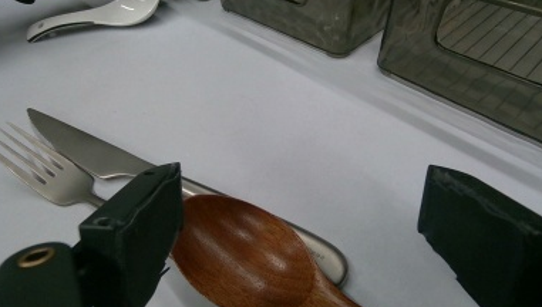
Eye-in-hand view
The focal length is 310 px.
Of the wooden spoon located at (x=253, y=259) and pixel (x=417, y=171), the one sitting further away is pixel (x=417, y=171).
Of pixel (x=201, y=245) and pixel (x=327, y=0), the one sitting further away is pixel (x=327, y=0).
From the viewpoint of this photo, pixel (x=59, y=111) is 0.221 m away.
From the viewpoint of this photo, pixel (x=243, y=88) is 0.220 m away.
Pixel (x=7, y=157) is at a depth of 0.196 m.
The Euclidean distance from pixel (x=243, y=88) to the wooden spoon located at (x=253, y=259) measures 0.132 m.
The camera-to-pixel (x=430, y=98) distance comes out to 0.198 m.
